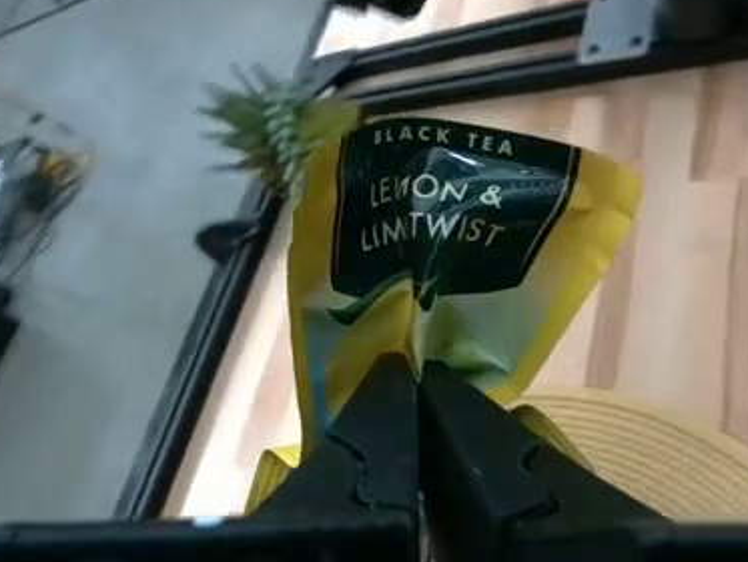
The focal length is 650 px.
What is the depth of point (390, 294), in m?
0.100
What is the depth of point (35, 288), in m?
2.740
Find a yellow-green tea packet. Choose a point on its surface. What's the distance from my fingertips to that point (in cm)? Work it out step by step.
Where the fingertips would meet: pixel (422, 386), depth ≈ 11.0 cm
Yellow-green tea packet: pixel (462, 217), depth ≈ 9.7 cm
Ahead = object depth − fingertip depth = 9.7 − 11.0 = -1.3 cm
Right of the fingertips ≈ 0.5 cm
Down from the fingertips ≈ -2.7 cm
Distance = √(ahead² + right² + down²) = √((-1.3)² + 0.5² + (-2.7)²) = 3.0 cm
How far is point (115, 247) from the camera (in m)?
2.541
